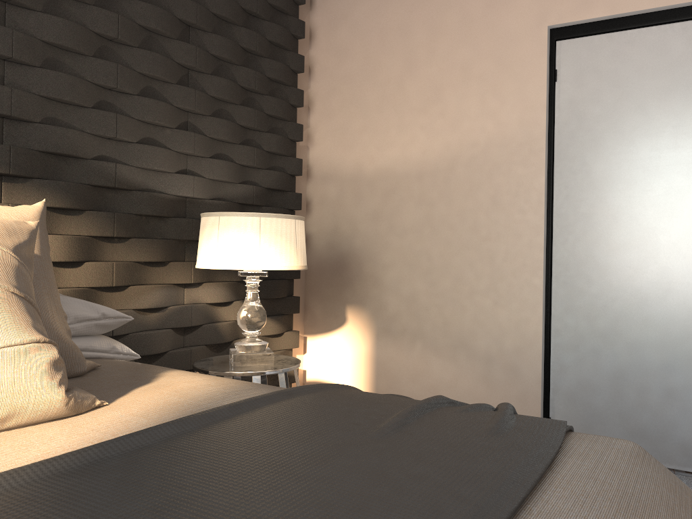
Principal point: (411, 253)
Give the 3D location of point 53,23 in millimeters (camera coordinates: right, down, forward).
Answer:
(-1300, -836, 2158)

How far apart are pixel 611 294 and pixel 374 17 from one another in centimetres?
202

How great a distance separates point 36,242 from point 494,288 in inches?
81.6

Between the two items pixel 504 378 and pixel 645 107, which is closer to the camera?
pixel 645 107

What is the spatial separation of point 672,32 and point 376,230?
178cm

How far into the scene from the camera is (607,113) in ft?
9.33

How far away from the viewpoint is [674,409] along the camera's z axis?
2.69 metres

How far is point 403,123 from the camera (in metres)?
3.32

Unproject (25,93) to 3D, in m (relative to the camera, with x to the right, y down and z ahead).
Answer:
(-1.35, -0.56, 2.08)

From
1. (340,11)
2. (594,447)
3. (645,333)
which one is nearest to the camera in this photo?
(594,447)

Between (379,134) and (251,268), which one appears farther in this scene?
(379,134)

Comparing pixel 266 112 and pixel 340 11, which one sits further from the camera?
pixel 340 11

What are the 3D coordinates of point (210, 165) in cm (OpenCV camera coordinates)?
(-96, -42, 285)

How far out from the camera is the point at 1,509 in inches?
27.6

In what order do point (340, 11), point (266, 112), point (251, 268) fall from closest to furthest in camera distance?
point (251, 268) → point (266, 112) → point (340, 11)

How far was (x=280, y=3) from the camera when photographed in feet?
10.7

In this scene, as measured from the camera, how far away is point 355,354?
345 cm

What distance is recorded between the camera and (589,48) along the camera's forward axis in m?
2.89

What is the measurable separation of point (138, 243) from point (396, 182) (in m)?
1.40

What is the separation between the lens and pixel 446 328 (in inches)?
125

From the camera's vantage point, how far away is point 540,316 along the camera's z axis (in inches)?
116

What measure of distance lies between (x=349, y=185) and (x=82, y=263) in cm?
156

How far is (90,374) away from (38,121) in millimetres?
1103
